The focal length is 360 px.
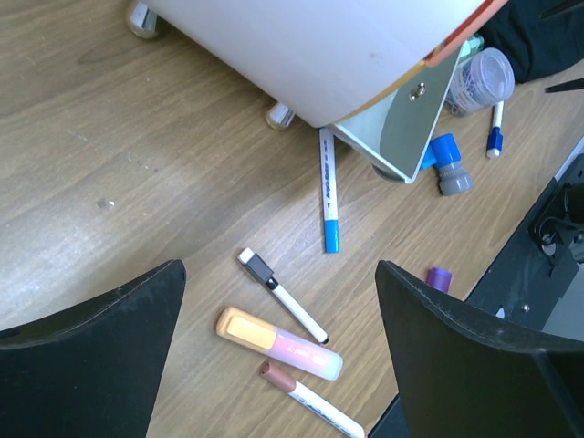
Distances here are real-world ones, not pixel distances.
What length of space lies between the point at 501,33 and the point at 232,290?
461 millimetres

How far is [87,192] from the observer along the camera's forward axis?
25.0 cm

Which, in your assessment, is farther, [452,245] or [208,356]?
[452,245]

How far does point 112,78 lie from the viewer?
26.4 cm

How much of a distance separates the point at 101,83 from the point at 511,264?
48.7 cm

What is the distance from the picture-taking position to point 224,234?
29.1 cm

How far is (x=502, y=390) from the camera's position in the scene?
0.198ft

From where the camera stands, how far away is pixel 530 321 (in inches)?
17.91

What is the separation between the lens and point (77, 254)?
243 millimetres

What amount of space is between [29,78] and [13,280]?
0.445ft

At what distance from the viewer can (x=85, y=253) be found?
246 mm

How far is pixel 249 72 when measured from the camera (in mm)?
231

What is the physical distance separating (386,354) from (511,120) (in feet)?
1.19

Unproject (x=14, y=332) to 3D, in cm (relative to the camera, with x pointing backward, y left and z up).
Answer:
(-7.6, 6.1, -2.4)

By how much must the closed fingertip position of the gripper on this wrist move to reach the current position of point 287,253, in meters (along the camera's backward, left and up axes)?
(-0.165, -0.001, -0.007)

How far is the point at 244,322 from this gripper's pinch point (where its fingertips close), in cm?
14.0

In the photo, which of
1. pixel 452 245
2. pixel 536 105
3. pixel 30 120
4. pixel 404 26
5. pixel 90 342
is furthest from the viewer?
pixel 536 105

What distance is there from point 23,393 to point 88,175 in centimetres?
22.2

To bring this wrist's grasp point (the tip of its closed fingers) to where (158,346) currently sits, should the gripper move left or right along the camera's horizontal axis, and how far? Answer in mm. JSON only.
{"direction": "left", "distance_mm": 40}

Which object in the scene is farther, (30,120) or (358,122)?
(358,122)

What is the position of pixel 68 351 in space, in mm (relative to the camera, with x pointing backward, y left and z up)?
(-74, 47, -27)

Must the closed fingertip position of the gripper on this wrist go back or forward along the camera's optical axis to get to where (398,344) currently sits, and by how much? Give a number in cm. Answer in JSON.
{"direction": "back", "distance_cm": 2.9}

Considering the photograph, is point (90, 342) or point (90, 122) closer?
point (90, 342)

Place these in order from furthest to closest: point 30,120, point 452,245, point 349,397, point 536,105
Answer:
point 536,105 → point 452,245 → point 349,397 → point 30,120

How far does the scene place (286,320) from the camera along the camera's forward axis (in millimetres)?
308

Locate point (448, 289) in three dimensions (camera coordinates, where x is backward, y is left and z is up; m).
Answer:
(-0.377, -0.163, -0.070)

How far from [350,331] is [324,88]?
0.23 m
